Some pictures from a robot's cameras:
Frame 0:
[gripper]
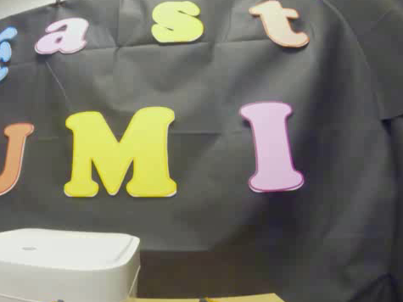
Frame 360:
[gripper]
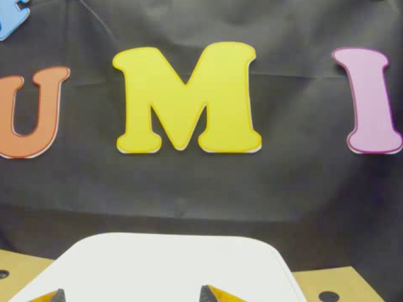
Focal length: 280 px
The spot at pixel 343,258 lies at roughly 62.3 cm from the camera.
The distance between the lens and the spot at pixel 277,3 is 62.5 cm.
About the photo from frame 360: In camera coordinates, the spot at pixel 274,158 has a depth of 62.6 cm.
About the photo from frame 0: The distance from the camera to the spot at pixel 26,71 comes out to 87.3 cm.
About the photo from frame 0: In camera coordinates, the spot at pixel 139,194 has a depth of 76.4 cm.
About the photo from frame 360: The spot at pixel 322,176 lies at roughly 61.0 cm from the camera.
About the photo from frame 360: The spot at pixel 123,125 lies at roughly 66.1 cm from the camera.
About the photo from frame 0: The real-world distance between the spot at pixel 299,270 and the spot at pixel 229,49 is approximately 83.4 cm.
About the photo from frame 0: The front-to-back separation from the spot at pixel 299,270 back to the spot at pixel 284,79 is 11.9 cm.
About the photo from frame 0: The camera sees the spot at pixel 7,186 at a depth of 73.9 cm.
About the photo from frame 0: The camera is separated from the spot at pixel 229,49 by 88.7 cm.
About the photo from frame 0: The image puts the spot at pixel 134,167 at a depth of 78.2 cm.
